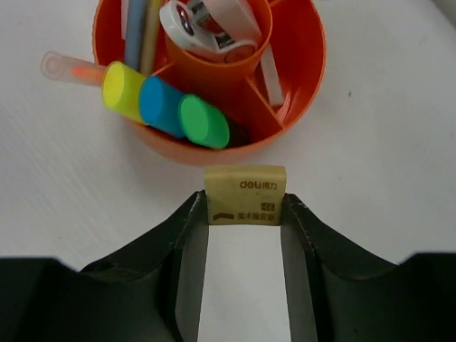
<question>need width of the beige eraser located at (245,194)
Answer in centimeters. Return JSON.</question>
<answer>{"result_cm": 3.0}</answer>
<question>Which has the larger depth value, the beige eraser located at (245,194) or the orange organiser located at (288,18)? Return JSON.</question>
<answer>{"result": "orange organiser"}</answer>
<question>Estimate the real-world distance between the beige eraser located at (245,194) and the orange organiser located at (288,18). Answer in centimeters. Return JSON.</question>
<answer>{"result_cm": 17.2}</answer>
